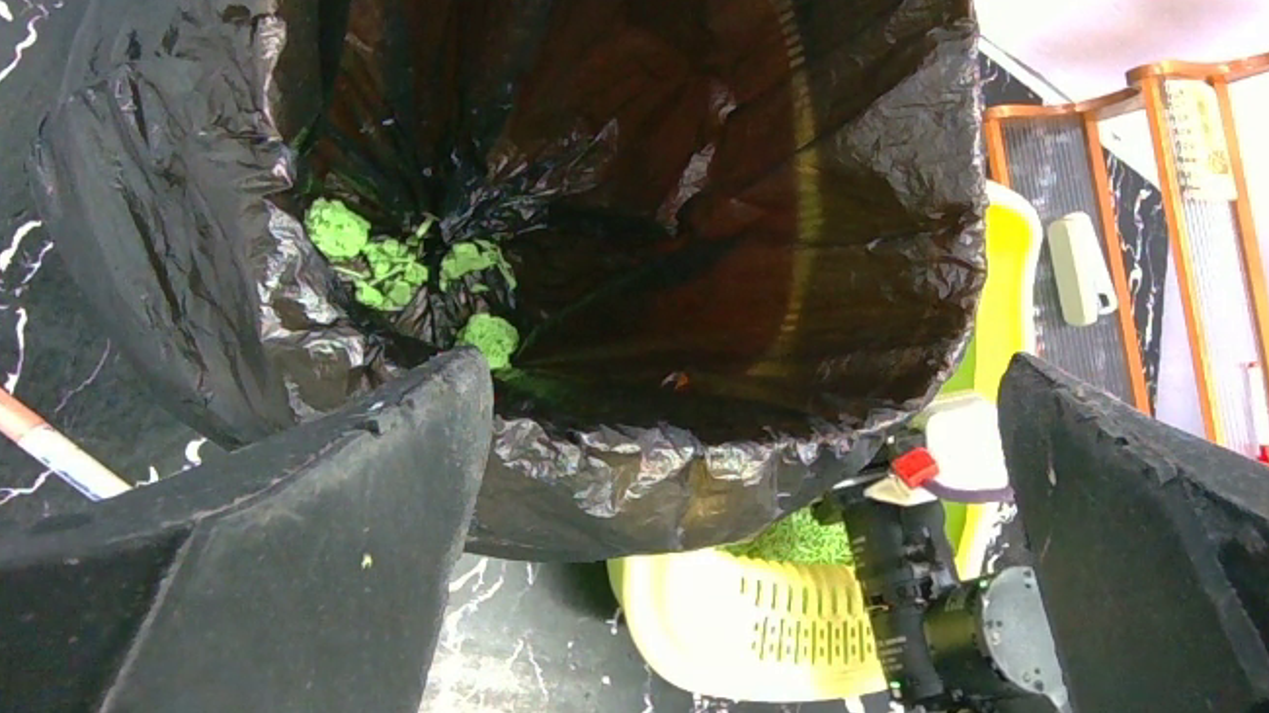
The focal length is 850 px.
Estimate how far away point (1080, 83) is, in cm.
88.4
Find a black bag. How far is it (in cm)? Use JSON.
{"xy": [711, 16], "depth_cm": 41.2}
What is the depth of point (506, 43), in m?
0.378
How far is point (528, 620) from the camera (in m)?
0.495
